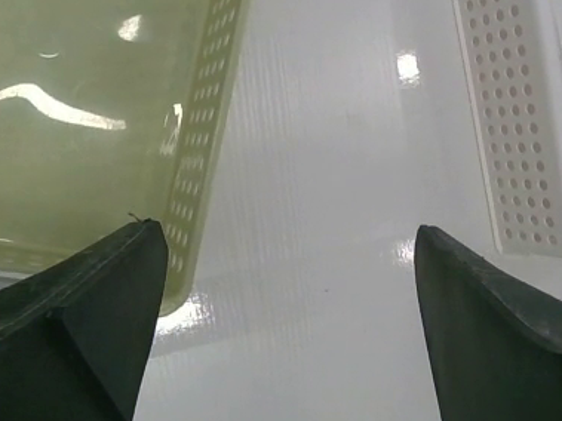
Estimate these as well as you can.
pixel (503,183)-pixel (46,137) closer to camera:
pixel (46,137)
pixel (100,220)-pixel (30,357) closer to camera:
pixel (30,357)
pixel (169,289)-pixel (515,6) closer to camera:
pixel (169,289)
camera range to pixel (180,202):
369 millimetres
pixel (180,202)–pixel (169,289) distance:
58 millimetres
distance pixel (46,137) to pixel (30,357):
319 millimetres
